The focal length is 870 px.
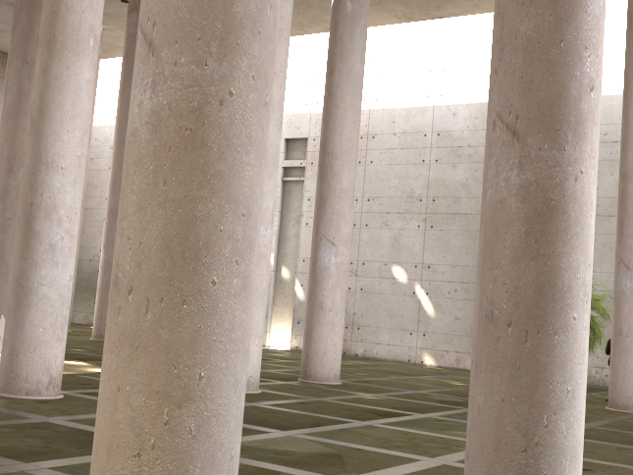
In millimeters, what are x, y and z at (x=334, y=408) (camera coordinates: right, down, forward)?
(258, 2522, 12894)

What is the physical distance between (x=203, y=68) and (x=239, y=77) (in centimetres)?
20

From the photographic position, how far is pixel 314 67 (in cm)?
3050

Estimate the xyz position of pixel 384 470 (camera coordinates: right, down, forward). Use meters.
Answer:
(0.63, 2.16, 8.13)

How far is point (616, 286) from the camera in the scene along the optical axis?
17.3 m

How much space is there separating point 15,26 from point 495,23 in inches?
796

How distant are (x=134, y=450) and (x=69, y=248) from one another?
24.1 ft

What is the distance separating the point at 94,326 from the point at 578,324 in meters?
21.2

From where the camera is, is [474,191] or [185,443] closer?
[185,443]

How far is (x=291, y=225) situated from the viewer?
1200 inches

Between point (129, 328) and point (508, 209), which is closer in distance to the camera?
point (129, 328)

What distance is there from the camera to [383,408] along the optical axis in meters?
13.5

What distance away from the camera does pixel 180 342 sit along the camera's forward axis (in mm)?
4445

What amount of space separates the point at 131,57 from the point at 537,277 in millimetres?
21983

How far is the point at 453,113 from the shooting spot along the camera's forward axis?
2748cm

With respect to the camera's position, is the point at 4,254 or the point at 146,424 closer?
the point at 146,424

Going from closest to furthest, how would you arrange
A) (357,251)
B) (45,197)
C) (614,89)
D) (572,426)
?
(572,426) → (45,197) → (614,89) → (357,251)

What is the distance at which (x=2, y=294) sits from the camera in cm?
2319

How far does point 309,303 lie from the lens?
17.5 metres

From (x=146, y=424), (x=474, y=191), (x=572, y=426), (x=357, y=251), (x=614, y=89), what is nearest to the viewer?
(x=146, y=424)

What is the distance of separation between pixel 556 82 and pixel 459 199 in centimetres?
2120

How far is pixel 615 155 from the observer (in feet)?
81.1

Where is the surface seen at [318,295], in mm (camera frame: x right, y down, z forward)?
(37, 1160, 17352)
